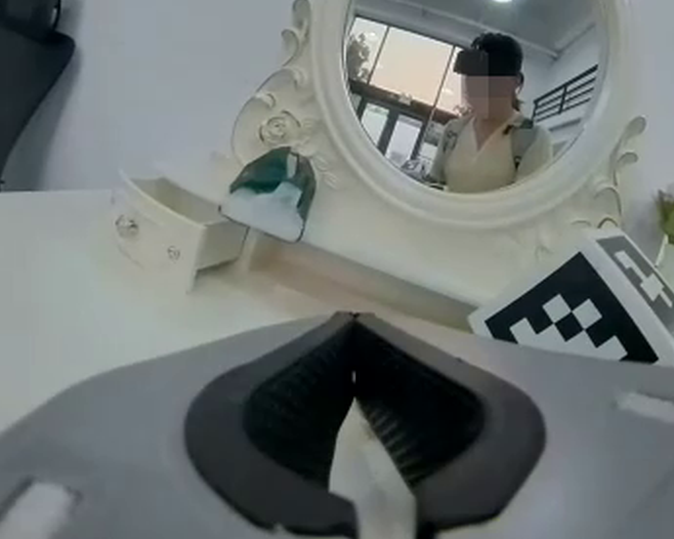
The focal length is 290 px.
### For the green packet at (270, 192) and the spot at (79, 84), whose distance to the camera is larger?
the spot at (79, 84)

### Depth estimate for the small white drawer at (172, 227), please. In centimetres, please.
roughly 27.9 cm

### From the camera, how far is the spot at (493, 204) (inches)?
roughly 15.2 in

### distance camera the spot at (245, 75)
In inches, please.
roughly 16.1 in

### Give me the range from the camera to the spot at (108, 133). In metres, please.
roughly 0.520 m

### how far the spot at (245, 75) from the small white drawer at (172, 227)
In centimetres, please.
roughly 31.0 cm

